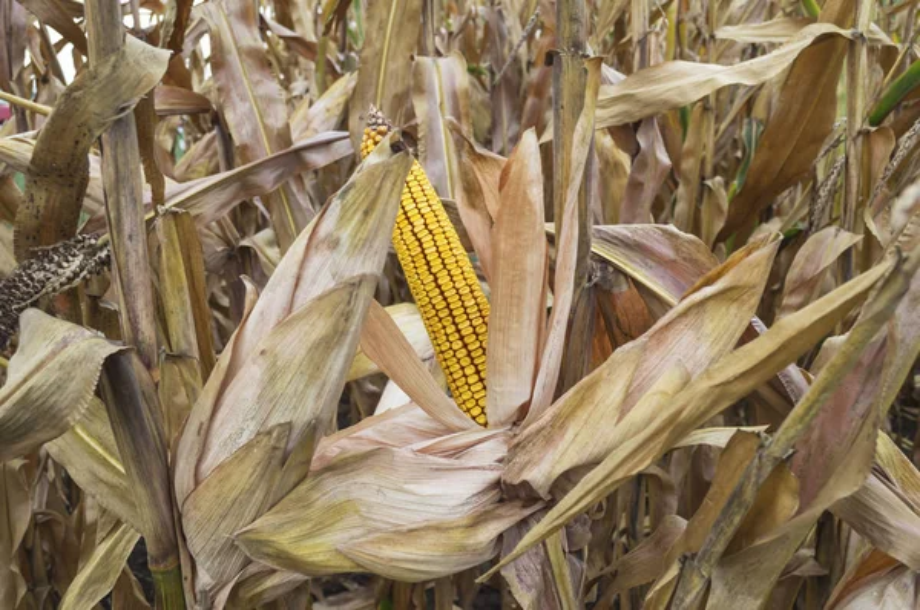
Question: how long the curled dry leaf at <284, 370> is?
Answer: 10 inches.

Question: Estimate depth: the papery husk at <371, 512>.
Answer: 29 inches from the camera.

Question: how far between the dried corn leaf at <699, 399> and the papery husk at <371, 512>
Answer: Close to 8 inches.

Question: Tell me the distance from the camera to the curled dry leaf at <284, 370>.
Answer: Looks like 28 inches.

